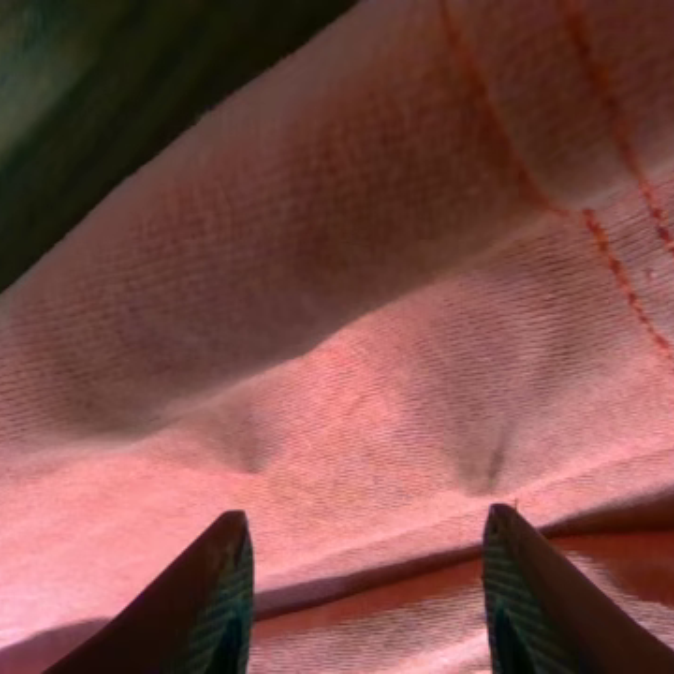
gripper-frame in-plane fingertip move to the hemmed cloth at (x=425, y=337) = right: 0.3 in; up: 1.4 in
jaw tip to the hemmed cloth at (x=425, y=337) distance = 1.5 in
